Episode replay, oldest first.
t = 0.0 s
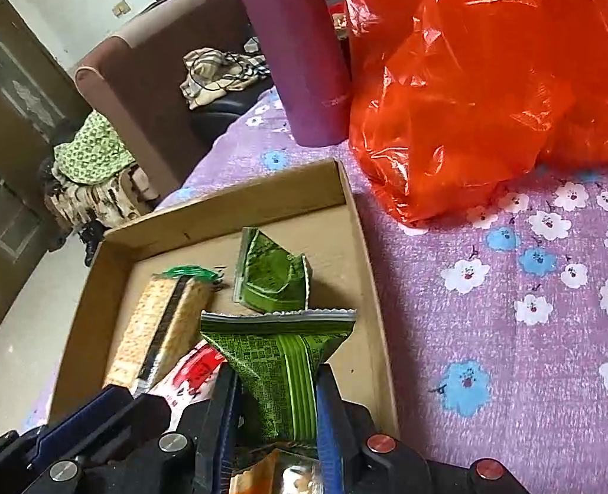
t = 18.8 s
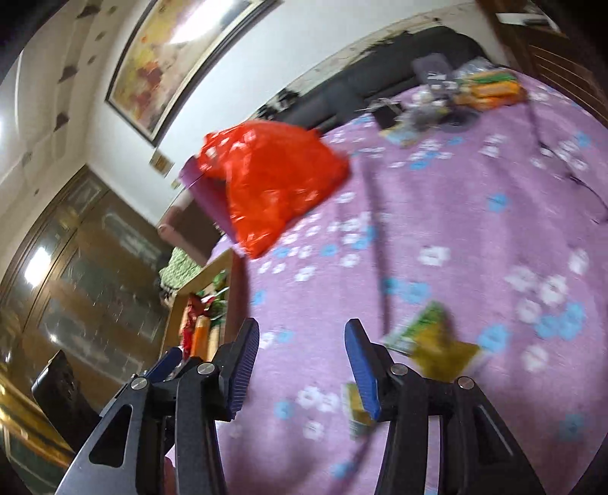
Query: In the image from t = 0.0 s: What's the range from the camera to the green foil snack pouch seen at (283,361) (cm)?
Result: 11 centimeters
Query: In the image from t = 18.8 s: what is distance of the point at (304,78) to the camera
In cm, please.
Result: 126 centimeters
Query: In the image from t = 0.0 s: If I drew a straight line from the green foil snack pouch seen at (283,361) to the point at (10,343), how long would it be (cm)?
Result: 278 centimeters
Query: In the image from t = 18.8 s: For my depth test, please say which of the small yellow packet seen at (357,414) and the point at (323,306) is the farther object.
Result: the point at (323,306)
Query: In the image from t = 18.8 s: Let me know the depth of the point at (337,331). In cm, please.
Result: 22 centimeters
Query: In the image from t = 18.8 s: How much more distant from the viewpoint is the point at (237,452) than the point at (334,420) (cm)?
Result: 3 centimeters
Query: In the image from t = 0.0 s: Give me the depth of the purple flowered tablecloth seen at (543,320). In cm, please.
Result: 15 centimeters
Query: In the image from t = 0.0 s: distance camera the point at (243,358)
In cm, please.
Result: 11 centimeters
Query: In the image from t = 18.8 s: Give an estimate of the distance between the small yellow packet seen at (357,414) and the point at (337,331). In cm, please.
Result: 9 centimeters
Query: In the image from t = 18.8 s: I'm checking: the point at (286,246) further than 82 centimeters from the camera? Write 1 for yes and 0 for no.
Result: 0
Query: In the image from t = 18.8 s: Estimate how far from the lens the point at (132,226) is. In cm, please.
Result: 275 centimeters
